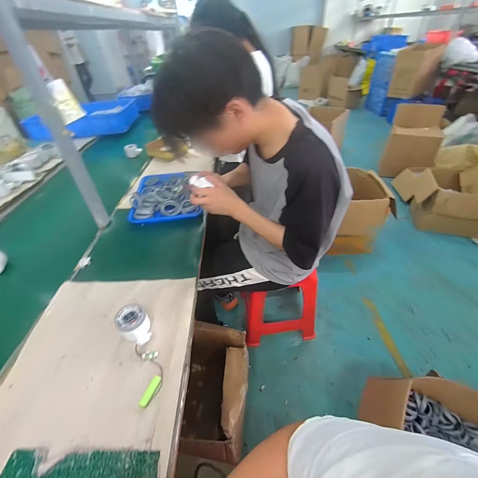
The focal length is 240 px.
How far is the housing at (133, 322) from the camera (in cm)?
49.9
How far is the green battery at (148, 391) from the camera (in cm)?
42.2
